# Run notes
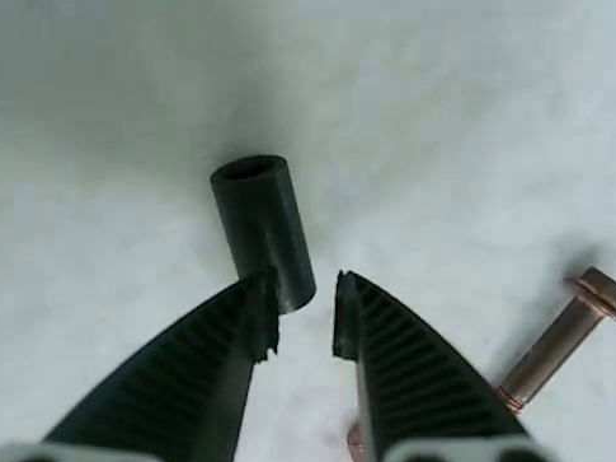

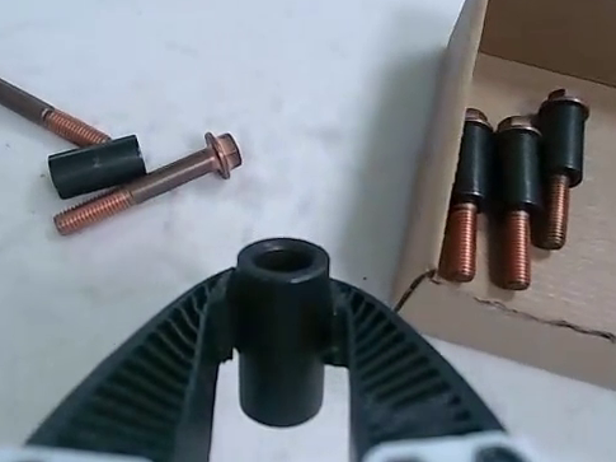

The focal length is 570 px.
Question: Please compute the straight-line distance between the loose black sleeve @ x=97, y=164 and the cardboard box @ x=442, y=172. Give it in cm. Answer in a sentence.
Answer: The cardboard box @ x=442, y=172 lies at a distance from the loose black sleeve @ x=97, y=164 of about 12.7cm.

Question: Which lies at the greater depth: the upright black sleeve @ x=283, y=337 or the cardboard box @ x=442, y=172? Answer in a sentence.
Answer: From the camera's viewpoint, the farther of the upright black sleeve @ x=283, y=337 and the cardboard box @ x=442, y=172 is the cardboard box.

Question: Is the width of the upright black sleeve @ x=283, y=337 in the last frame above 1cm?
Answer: yes

